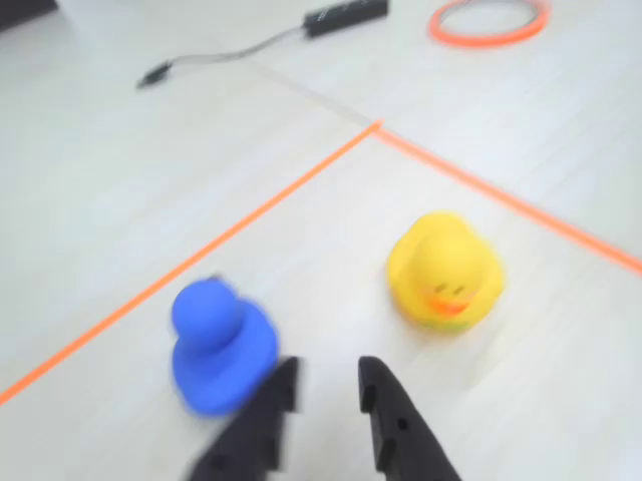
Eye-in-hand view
Can you tell how far the surface at column 472, row 405 is from the camera? (in centimeters)
Roughly 15.0cm
Can you tell how far the surface at column 422, row 344 is from the camera? (in centimeters)
Roughly 17.2cm
Can you tell how far the surface at column 460, row 426 is from the camera? (in centimeters)
Roughly 14.5cm
Can you tell how far the surface at column 546, row 437 is from the camera? (in centimeters)
Roughly 13.6cm
Can you tell how far the surface at column 339, row 457 is from the camera? (in centimeters)
Roughly 14.7cm
